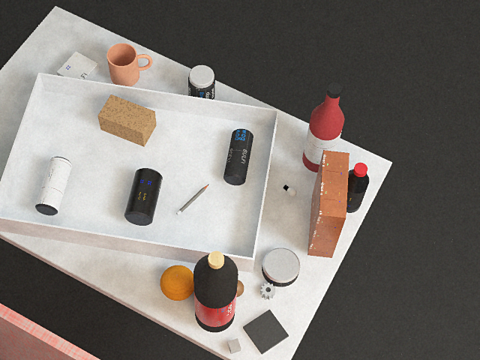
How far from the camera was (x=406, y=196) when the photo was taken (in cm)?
267.6

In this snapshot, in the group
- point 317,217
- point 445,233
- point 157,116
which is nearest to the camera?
point 317,217

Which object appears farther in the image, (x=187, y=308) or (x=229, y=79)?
(x=229, y=79)

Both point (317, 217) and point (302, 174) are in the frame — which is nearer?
point (317, 217)

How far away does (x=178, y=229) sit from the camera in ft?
6.06

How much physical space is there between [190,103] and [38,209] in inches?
17.58

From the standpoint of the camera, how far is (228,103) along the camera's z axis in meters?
1.94

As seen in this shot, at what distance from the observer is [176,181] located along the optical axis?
75.13 inches

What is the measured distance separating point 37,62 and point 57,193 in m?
0.42

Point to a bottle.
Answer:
(215, 292)

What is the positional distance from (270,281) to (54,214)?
523 millimetres

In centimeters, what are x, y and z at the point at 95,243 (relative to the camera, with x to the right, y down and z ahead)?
(-32.8, 14.4, 180.3)

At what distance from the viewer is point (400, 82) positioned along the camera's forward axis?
2902 mm

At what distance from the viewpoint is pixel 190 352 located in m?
2.39

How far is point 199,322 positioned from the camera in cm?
172.2

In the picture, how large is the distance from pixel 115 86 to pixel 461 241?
4.252 ft

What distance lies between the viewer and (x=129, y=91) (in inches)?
77.14

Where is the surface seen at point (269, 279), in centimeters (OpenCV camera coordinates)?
(6.6, 22.2, 177.1)
